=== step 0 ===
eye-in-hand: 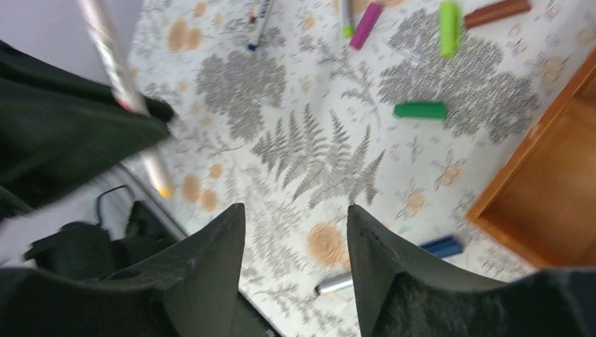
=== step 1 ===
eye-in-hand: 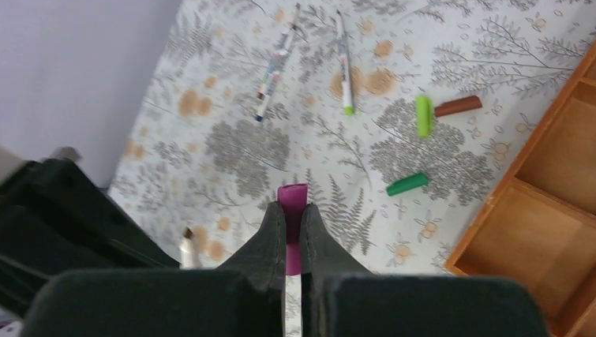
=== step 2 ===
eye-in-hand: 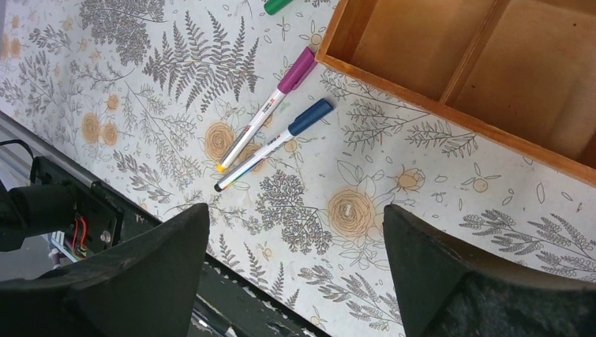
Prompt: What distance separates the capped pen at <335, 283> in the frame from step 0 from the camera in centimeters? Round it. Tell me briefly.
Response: The depth is 31 cm.

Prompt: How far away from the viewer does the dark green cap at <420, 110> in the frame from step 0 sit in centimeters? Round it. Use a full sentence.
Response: The camera is 27 cm from the dark green cap at <420, 110> in the frame from step 0.

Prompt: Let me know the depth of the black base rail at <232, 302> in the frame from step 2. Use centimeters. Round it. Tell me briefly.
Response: It's 34 cm away.

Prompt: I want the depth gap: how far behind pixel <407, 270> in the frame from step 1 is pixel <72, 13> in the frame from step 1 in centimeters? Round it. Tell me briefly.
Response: I'd say 19 cm.

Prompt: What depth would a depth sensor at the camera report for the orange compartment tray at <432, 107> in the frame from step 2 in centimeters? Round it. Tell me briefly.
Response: Its depth is about 20 cm.

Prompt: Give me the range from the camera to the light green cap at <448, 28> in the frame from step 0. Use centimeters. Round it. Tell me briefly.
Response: 26 cm.

